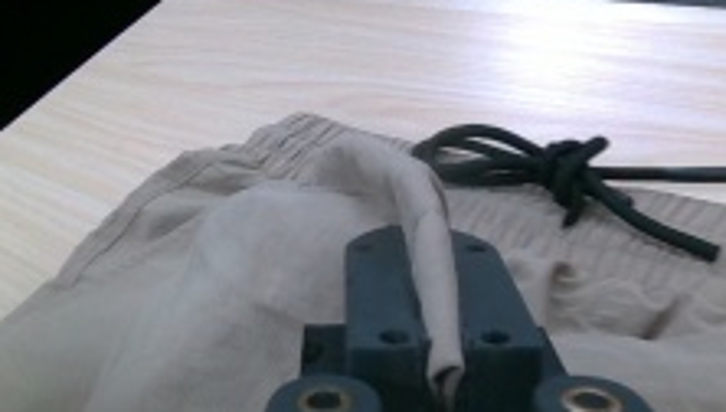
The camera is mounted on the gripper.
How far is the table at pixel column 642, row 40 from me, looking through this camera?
about 35.8 centimeters
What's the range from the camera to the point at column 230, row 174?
about 32.3 centimeters
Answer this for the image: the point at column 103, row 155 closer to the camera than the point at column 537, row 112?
no
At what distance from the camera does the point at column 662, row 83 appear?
about 33.0 centimeters
